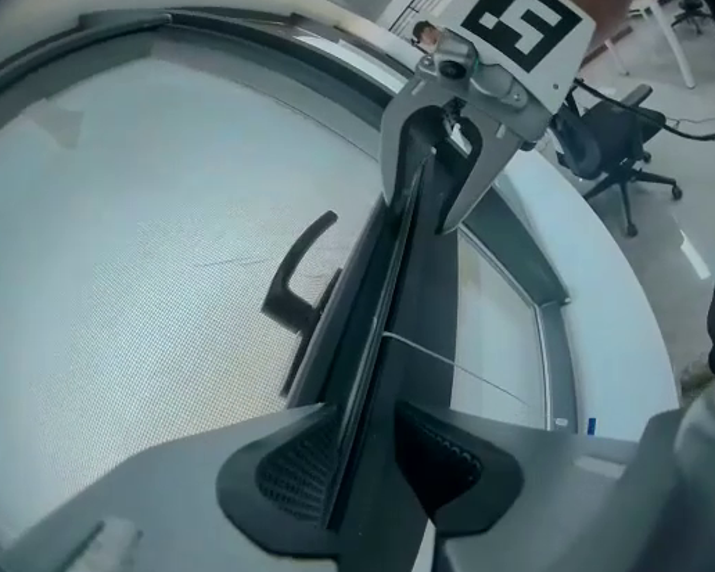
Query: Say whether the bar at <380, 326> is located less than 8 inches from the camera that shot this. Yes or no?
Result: Yes.
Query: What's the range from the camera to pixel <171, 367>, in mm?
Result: 120 millimeters.
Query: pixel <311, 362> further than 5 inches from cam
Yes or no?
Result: No.
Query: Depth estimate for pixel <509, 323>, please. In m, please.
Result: 0.462 meters.
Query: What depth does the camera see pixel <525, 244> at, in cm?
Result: 46.2 centimeters.
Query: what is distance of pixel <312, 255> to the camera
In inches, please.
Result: 8.8 inches.
